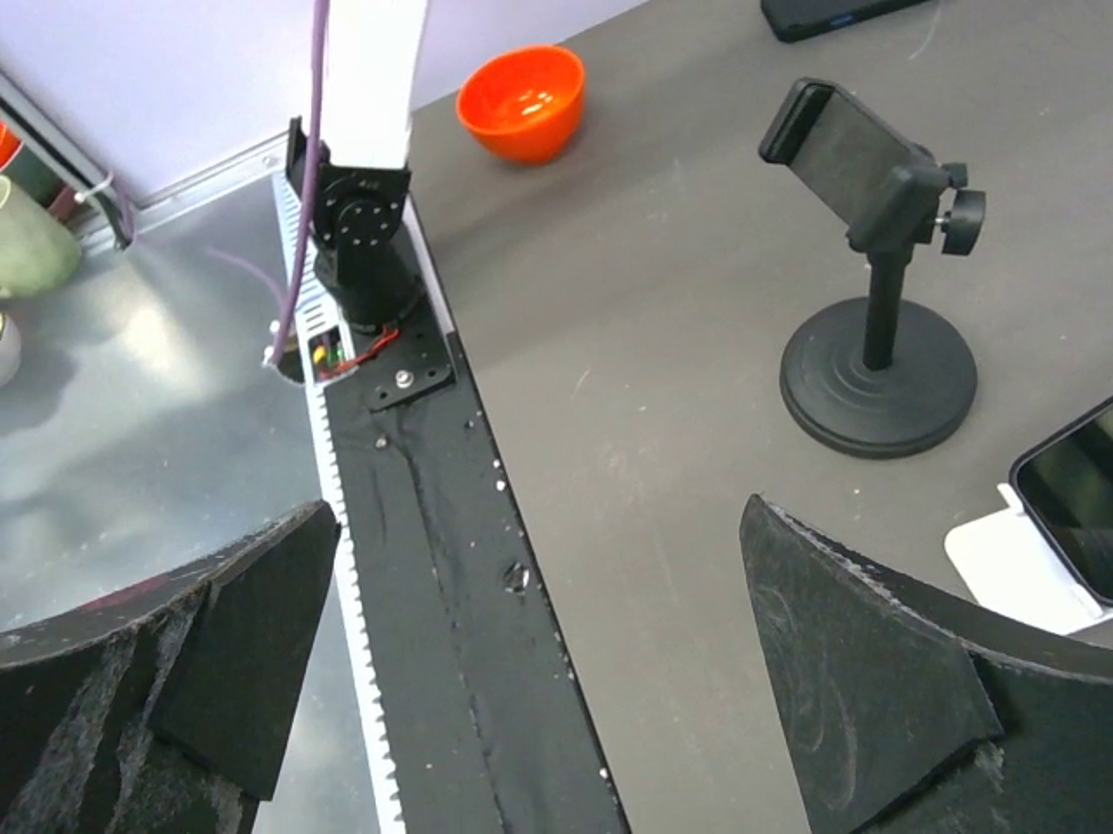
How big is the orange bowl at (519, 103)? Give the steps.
Actual size ≈ 11.3 cm
Edge pixels: (483, 145), (574, 55)
Size in the image = √((574 - 483)² + (145 - 55)²) = 128 px
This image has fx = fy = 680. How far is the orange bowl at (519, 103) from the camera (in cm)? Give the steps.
Depth = focal length · actual size / size in the image = 680 · 11.3 / 128 = 60.0 cm
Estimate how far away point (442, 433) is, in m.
0.49
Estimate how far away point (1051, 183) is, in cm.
46.3
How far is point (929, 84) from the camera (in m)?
0.53
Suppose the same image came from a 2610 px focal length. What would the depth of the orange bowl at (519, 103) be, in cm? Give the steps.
Depth = focal length · actual size / size in the image = 2610 · 11.3 / 128 = 230.4 cm
